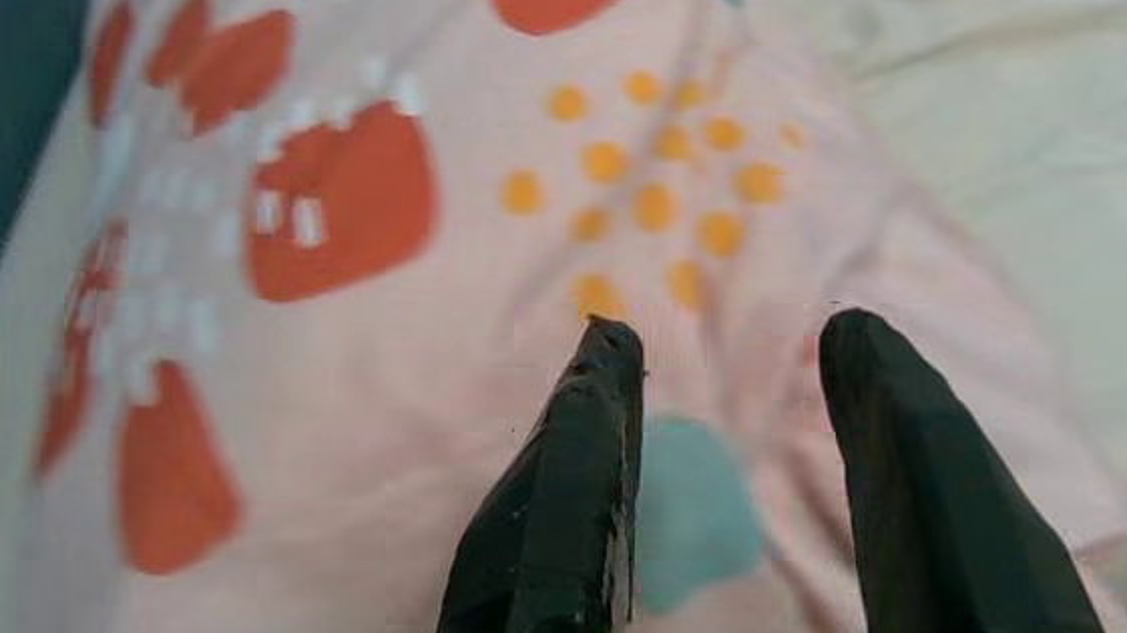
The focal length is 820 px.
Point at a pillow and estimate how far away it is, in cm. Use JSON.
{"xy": [380, 191], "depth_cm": 24.7}
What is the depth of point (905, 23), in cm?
48.5
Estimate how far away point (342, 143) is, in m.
0.260
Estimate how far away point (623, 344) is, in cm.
10.9
